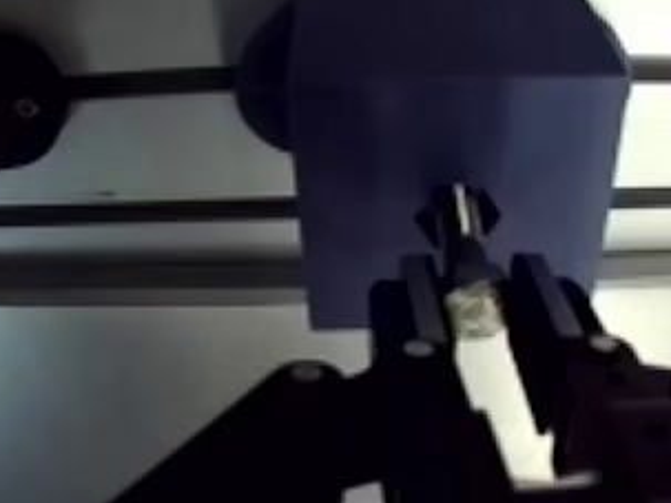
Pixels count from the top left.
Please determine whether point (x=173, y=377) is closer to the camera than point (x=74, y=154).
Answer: No.
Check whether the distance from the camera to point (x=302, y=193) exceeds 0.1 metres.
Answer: Yes.
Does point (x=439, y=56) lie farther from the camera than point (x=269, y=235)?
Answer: No.
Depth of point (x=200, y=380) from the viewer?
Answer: Around 0.329 metres.
